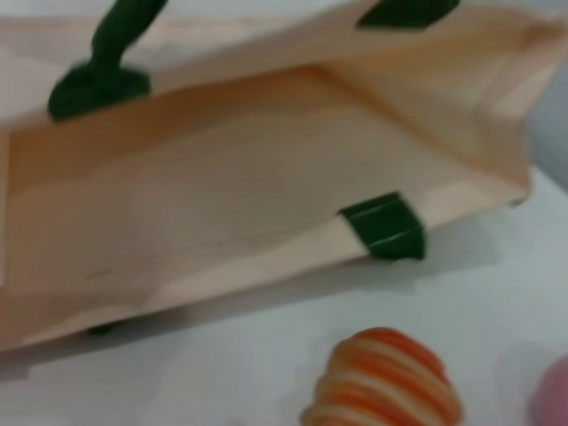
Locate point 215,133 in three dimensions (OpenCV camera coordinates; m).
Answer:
(-0.047, -0.051, 0.340)

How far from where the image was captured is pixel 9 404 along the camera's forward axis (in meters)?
0.22

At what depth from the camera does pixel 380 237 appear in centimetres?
29.8

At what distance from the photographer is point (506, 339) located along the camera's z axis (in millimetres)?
292

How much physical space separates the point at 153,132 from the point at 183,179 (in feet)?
0.14

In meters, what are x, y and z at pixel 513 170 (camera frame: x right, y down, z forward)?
(0.136, -0.027, 0.330)

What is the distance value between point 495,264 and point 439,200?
0.178 feet

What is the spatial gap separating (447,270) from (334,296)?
0.249 ft

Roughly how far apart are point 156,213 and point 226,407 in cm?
11.5

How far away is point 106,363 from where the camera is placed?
24.3 centimetres

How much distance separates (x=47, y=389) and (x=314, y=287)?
13.7cm

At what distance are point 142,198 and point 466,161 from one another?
0.659 feet

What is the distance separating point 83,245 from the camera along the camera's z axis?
27.7 cm

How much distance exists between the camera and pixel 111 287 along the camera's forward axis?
0.26m

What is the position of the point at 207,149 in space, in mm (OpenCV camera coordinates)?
(-51, -40, 333)

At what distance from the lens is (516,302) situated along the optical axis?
1.022ft

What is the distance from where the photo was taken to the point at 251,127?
1.140 ft

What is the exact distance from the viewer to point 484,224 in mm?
355
